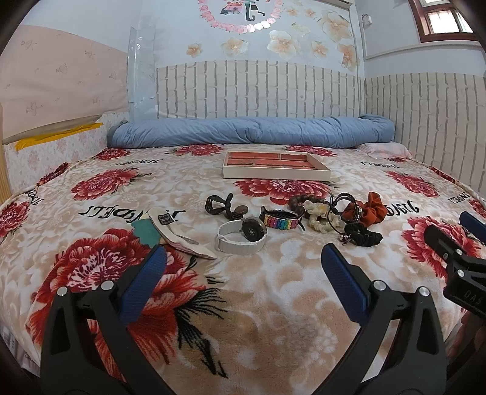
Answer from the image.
### x, y, z in inches of the white-strap watch relative to the camera (x right, y up, z forward)?
[0.6, -2.0, 11.2]

